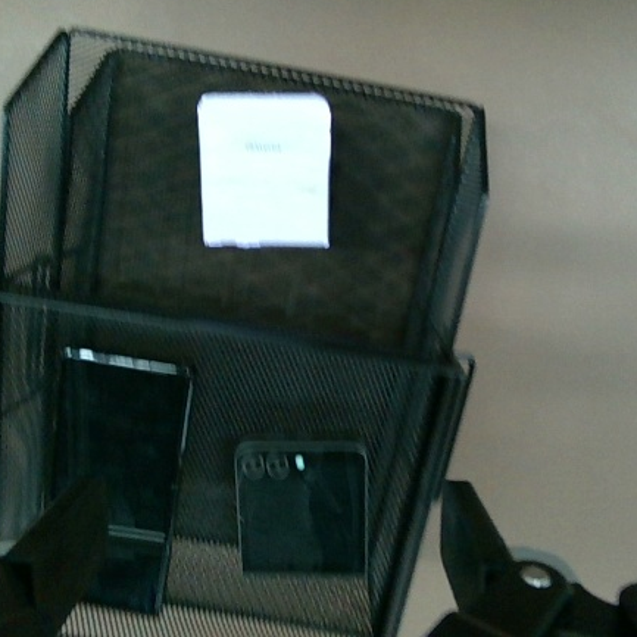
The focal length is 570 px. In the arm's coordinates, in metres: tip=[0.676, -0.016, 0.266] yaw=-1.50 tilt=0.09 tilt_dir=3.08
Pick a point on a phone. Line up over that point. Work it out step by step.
Phone: at (302, 489)
Spot straight below the gripper: (303, 293)
Offset right in the picture ≈ -0.002 m
Offset up in the picture ≈ -0.142 m
Picture right, in the arm's axes = (cos(yaw), sin(yaw)) = (cos(-1.50), sin(-1.50)) = (0.071, -0.997)
Picture up, in the arm's axes = (-sin(yaw), cos(yaw)) = (0.997, 0.071)
Move = offset right * picture right + offset up * picture up = -0.002 * (0.071, -0.997) + (-0.142) * (0.997, 0.071) = (-0.142, -0.008) m
New position = tip + move = (0.676, -0.016) + (-0.142, -0.008) = (0.534, -0.024) m
Length of the move = sqrt((-0.142)^2 + (-0.008)^2) = 0.142 m
Lined up before moving (within 0.02 m)? 0.142 >= 0.02, so no
